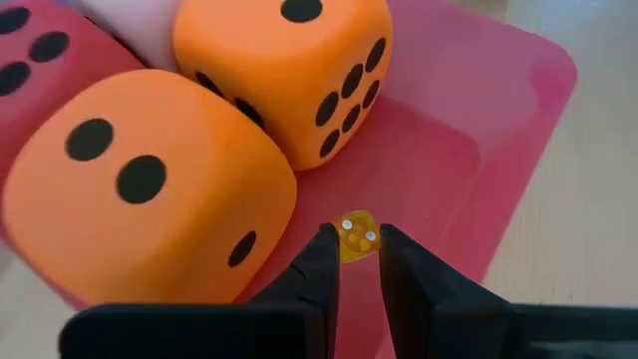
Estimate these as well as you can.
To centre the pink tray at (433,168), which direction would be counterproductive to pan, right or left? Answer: left
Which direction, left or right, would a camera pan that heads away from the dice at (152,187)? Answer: right
